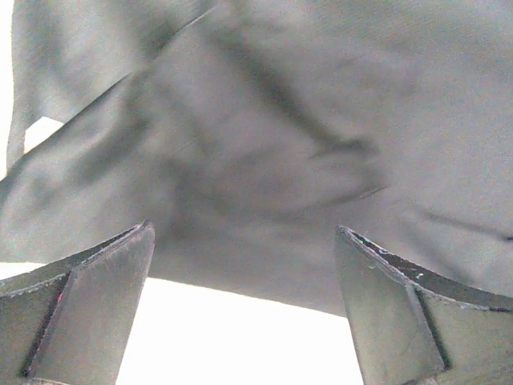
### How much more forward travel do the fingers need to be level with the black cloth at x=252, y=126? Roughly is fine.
2 in

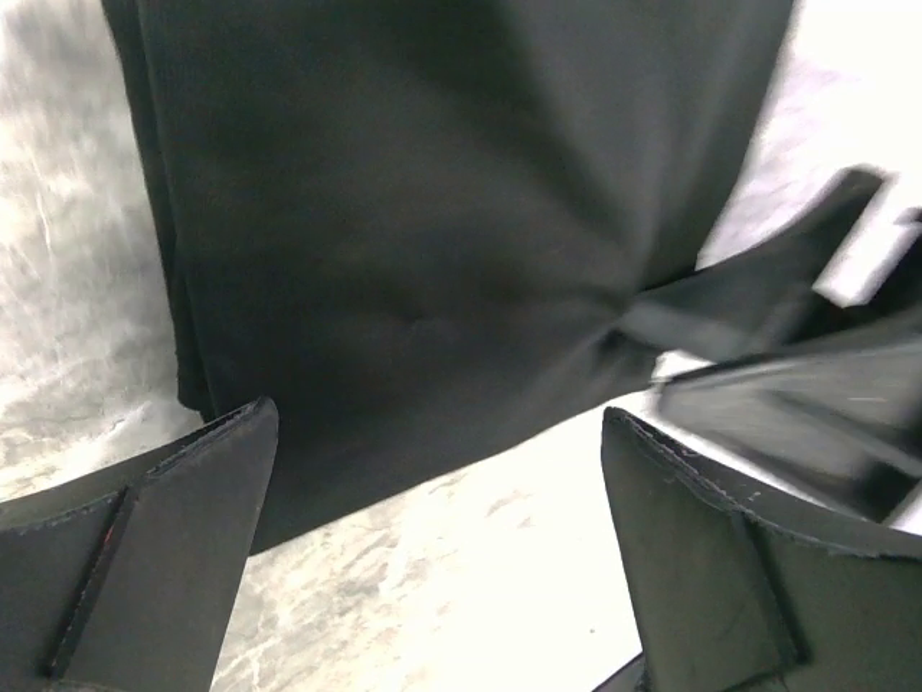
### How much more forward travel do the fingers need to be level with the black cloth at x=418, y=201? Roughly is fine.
3 in

